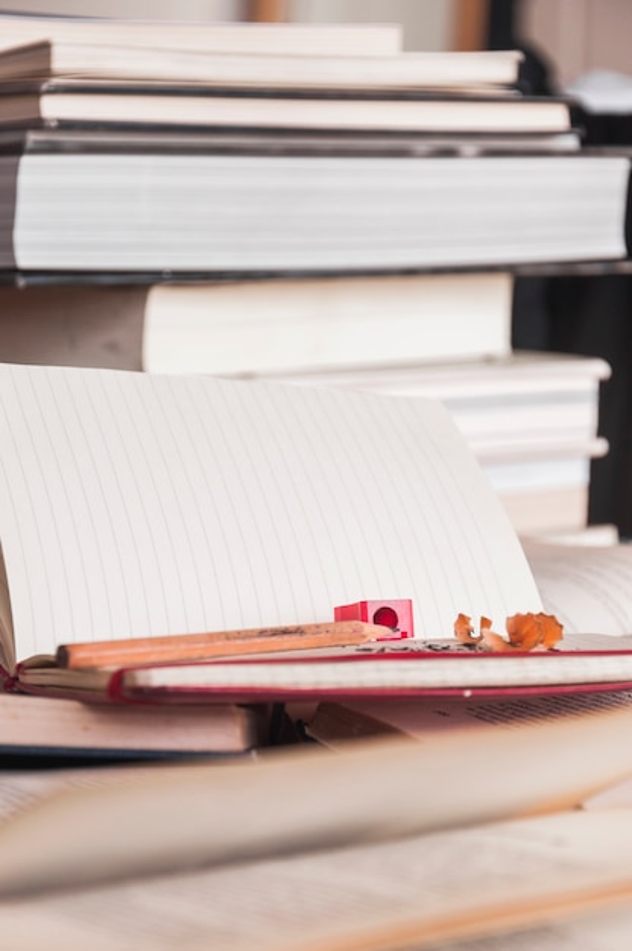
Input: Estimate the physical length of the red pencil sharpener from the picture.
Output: Maybe 0.023 m.
